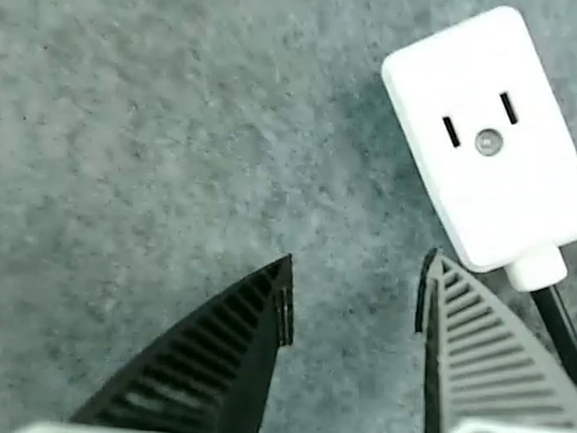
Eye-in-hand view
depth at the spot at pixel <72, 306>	16.1 cm.
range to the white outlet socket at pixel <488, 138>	10.8 cm.
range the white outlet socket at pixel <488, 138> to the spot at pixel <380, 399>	7.0 cm.
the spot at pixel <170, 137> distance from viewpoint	14.8 cm.
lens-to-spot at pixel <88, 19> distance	15.2 cm.
